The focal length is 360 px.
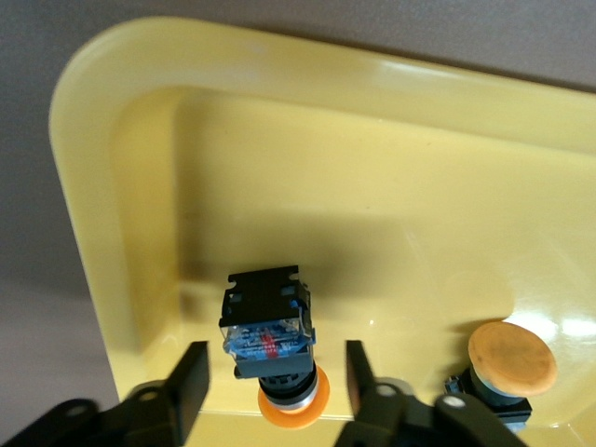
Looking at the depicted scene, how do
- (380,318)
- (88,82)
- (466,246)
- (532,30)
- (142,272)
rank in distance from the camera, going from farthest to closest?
(380,318), (466,246), (142,272), (532,30), (88,82)

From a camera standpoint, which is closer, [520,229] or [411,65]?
[411,65]

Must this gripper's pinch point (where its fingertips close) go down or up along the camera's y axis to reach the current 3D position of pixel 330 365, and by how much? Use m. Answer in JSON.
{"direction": "down", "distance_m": 0.023}

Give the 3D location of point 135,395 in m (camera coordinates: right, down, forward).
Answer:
(-0.052, 0.053, 0.112)

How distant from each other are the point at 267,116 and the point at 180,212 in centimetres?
5.2

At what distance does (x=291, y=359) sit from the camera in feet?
0.501

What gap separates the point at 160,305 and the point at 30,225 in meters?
0.060

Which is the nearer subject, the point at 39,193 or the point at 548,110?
the point at 548,110

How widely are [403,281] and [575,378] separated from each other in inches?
6.31

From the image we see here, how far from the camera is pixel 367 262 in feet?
0.528

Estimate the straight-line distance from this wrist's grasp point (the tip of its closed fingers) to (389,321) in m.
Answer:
0.063

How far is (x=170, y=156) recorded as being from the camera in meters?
0.124

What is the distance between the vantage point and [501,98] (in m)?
0.094

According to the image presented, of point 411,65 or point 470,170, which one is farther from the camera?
point 470,170

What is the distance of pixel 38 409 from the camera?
23.2cm

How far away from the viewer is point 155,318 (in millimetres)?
155

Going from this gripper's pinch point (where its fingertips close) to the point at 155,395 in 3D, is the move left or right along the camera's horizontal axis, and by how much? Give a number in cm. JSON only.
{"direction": "left", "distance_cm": 3.4}

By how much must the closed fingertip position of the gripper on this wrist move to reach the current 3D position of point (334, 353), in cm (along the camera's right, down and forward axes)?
(3.0, 1.3, 4.0)

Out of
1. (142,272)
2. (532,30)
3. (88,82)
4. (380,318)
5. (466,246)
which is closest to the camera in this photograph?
(88,82)

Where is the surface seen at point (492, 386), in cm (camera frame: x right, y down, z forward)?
(9.4, 7.9, 17.4)

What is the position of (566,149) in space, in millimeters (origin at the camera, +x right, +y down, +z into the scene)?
(96, -27, 129)

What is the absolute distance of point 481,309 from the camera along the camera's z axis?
0.604ft

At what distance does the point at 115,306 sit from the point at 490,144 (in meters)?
0.148

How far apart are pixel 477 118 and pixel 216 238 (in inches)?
4.10

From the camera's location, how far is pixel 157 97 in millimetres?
97

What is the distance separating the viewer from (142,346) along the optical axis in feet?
0.494
